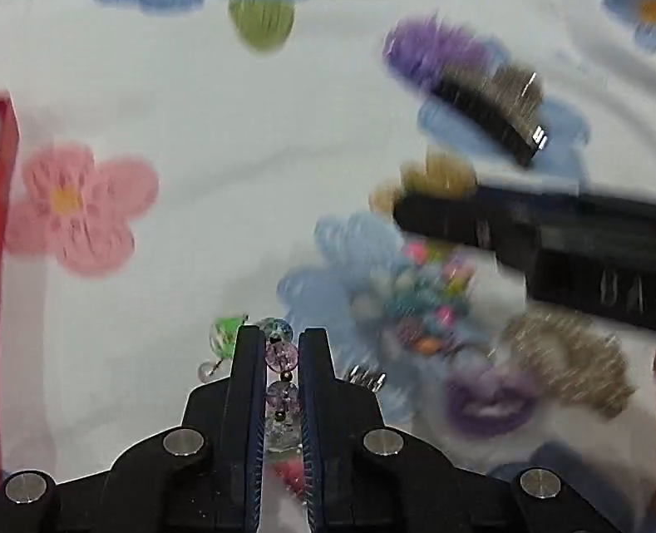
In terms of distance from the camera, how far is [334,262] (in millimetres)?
252

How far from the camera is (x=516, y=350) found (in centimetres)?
24.6

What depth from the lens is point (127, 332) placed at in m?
0.20

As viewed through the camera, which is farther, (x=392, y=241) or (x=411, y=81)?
(x=411, y=81)

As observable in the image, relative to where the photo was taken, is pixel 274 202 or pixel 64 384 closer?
pixel 64 384

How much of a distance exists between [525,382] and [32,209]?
252mm

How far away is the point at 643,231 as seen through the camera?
12.4 cm

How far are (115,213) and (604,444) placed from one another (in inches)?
10.81

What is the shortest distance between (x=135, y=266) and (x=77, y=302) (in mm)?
31

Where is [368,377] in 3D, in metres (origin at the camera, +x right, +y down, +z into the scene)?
(0.019, 0.050, 0.227)

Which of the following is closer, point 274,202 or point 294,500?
point 294,500

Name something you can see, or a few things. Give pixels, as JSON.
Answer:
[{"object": "beaded bracelet", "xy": [278, 377]}]

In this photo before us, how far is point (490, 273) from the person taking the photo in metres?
0.28

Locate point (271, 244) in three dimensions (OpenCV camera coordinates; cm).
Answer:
(-2.7, -1.0, 24.7)

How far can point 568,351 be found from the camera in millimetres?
253

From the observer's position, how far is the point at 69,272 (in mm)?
210

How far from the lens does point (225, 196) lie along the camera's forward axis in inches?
9.97

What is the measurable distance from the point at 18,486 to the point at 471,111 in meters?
0.35
